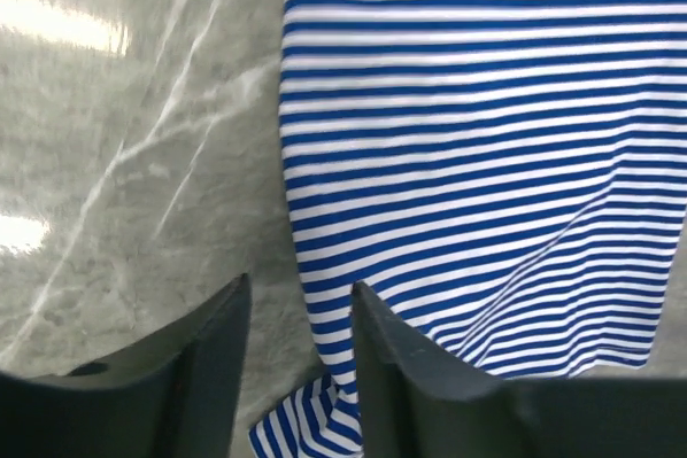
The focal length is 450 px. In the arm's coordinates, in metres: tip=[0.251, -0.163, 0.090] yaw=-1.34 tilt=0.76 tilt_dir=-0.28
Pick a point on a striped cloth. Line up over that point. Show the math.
Striped cloth: at (469, 130)
Spot straight below the gripper: (240, 237)
Gap right in the image: about 0.124 m
Gap up in the image: about 0.051 m
Image right, in the arm's axes = (cos(yaw), sin(yaw)) = (cos(-1.34), sin(-1.34)) = (0.229, -0.973)
Image up, in the arm's axes = (-sin(yaw), cos(yaw)) = (0.973, 0.229)
Move = gap right * image right + gap up * image up = 0.124 * (0.229, -0.973) + 0.051 * (0.973, 0.229) = (0.078, -0.109) m
Target = tip + move = (0.251, -0.163) + (0.078, -0.109) = (0.329, -0.272) m
Distance to move = sqrt(0.078^2 + (-0.109)^2) = 0.134 m
Lined up before the move (within 0.02 m)? 0.134 >= 0.02, so no
